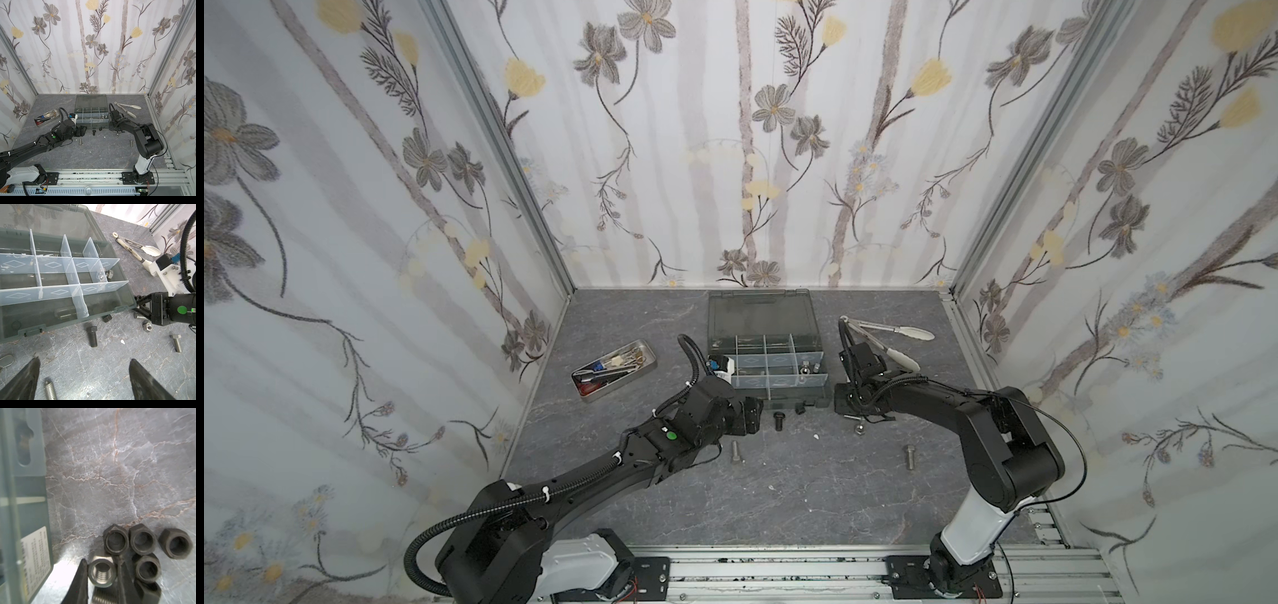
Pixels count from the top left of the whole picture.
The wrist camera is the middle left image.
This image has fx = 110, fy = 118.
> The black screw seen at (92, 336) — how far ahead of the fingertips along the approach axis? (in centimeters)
About 11.8 cm along the axis.
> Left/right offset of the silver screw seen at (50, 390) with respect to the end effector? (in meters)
0.054 m to the left, approximately.
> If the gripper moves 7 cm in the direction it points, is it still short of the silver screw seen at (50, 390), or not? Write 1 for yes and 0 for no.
0
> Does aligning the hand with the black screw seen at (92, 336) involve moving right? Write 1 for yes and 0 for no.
1
